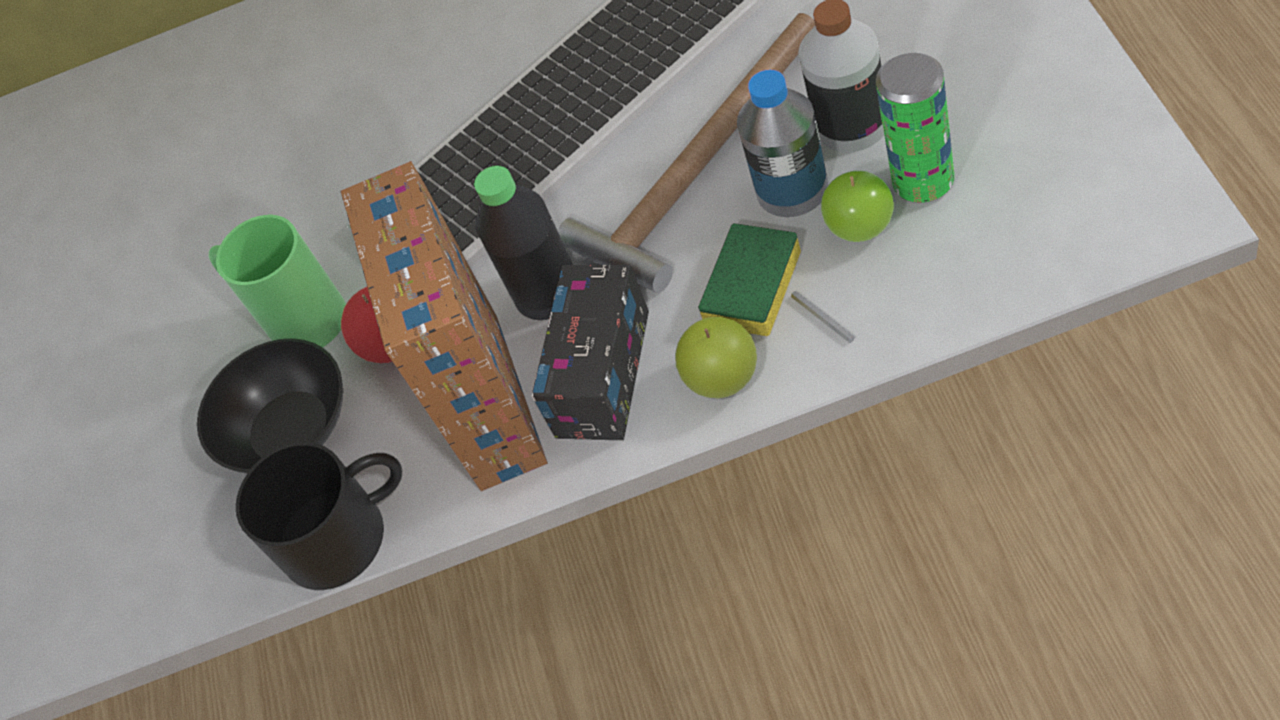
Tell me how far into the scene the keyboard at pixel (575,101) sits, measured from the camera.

1.44 metres

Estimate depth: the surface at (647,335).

1.30 metres

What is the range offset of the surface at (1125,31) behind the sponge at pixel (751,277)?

1.08 metres

